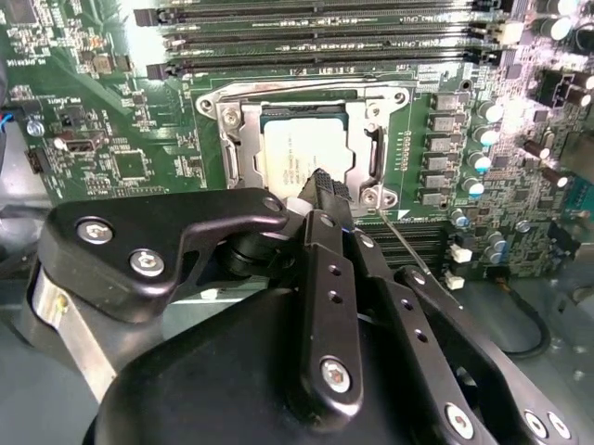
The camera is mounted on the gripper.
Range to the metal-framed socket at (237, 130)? 18.2 centimeters
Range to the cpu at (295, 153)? 18.3 centimeters
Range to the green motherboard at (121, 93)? 17.6 centimeters
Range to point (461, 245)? 20.3 centimeters
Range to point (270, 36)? 16.1 centimeters
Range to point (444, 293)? 11.4 centimeters
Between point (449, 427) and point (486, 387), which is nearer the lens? Point (449, 427)
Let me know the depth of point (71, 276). 6.8 centimeters
